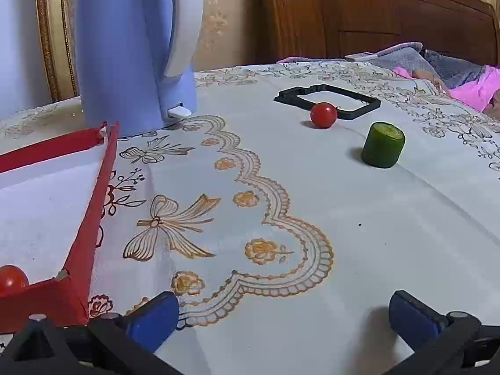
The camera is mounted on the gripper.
Looking at the cherry tomato and the blue kettle, the camera sits closer to the cherry tomato.
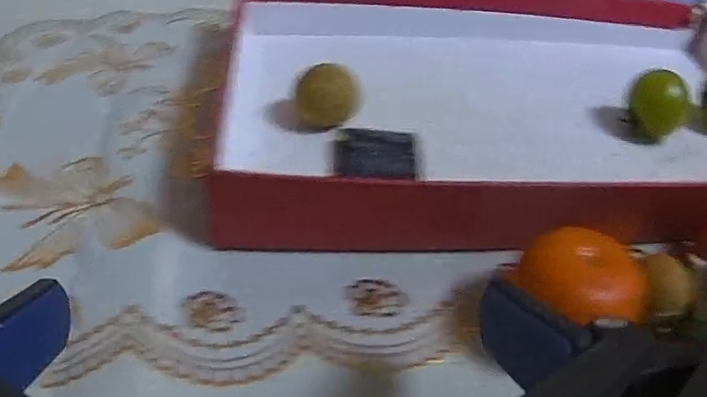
Looking at the small dark packet and the yellowish round fruit @ (328,97), the camera sits closer to the small dark packet.
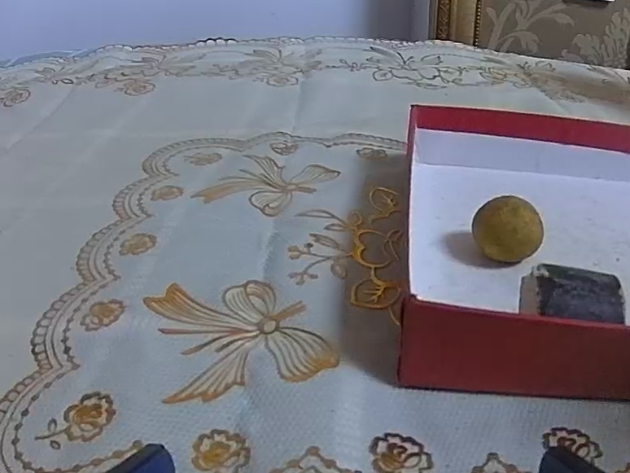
Looking at the red box and the tan round fruit, the camera sits closer to the red box.
